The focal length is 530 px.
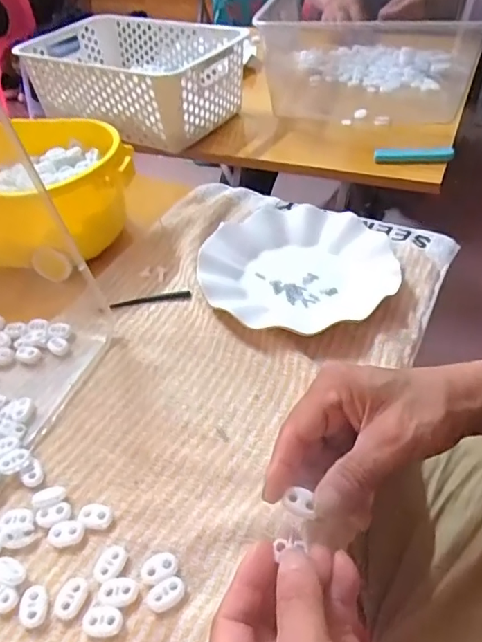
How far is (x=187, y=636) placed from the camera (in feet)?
0.969

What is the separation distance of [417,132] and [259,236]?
14.28 inches

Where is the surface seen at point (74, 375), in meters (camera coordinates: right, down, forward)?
(-0.140, 0.046, 0.445)

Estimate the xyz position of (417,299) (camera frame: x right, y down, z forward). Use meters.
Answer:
(0.161, -0.019, 0.478)

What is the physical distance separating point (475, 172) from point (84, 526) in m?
1.317

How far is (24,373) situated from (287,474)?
258 mm

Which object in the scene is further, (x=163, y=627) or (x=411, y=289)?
(x=411, y=289)

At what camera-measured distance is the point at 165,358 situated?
45.2cm

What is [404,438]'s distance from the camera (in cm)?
29.0

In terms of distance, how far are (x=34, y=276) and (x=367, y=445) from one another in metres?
0.391

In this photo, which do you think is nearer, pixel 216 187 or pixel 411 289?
pixel 411 289

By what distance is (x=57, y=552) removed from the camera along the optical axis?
1.104 ft

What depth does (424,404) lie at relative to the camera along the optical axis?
299 millimetres

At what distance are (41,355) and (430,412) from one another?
0.323m

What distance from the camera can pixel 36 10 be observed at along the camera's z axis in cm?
206.8

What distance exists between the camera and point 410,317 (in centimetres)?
45.9

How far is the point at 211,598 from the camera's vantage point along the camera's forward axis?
31.1 cm

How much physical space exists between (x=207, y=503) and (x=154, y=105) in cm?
53.1

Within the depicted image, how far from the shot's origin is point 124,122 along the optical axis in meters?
0.755

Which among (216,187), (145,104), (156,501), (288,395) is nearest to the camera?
(156,501)

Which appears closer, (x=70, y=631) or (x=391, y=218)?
(x=70, y=631)

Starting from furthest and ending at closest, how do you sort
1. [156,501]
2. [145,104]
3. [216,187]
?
[145,104]
[216,187]
[156,501]

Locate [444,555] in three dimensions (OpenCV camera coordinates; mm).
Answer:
(149, 171, 385)
